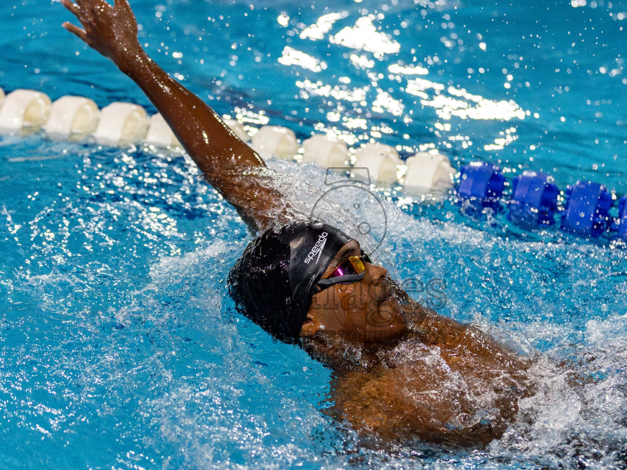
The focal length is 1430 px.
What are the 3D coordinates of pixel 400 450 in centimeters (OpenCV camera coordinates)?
(26, 65, 431)

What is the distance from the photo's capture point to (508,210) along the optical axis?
8.07 m

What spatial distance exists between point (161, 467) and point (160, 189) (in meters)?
3.61

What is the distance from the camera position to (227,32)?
11654mm

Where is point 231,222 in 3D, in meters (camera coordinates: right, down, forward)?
(-0.42, -0.06, 7.39)

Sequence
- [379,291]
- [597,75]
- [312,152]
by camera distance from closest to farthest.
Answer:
1. [379,291]
2. [312,152]
3. [597,75]

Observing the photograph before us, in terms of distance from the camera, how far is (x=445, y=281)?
21.9 feet

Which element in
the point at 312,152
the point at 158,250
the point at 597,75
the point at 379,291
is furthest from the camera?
the point at 597,75

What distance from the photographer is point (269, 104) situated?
10.2m

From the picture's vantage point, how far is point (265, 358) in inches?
218

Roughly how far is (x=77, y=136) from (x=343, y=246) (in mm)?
4984

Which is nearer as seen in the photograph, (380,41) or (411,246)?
(411,246)

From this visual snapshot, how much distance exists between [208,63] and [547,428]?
7.05 meters

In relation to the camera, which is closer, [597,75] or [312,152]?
[312,152]

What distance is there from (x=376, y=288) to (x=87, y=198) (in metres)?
3.51

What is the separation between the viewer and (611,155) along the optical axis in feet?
29.9

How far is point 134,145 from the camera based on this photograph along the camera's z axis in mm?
9049

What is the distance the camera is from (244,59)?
439 inches

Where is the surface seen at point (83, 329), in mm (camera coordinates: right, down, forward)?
(-901, 370, 5612)

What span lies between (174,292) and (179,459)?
5.18 feet

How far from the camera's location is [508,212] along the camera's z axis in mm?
8035

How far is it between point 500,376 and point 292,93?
19.5ft

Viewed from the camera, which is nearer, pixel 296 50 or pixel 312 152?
pixel 312 152
